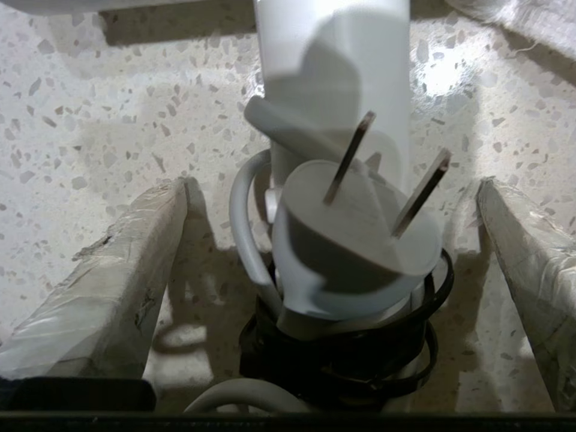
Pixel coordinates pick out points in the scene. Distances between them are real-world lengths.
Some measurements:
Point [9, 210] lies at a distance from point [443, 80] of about 6.7 inches.
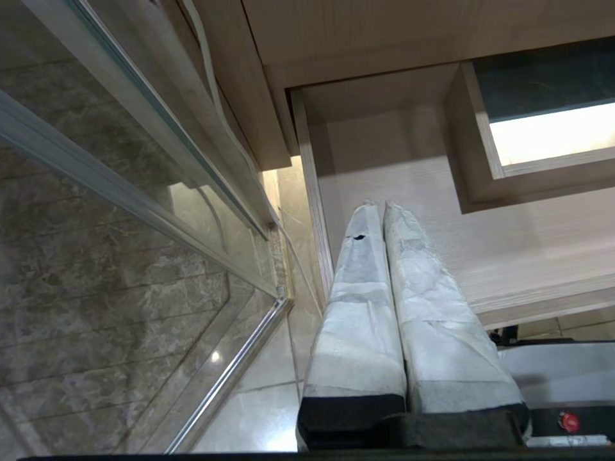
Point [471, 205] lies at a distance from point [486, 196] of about 1.3 inches.
